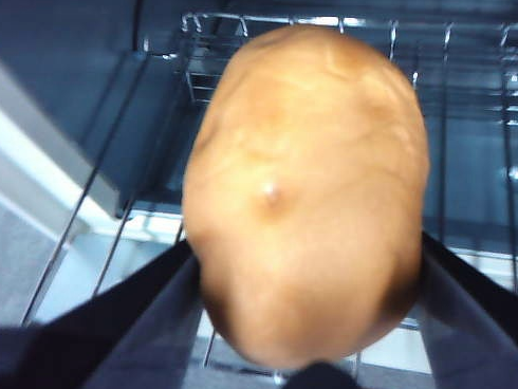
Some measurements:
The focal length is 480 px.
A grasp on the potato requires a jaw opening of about 5 centimetres.
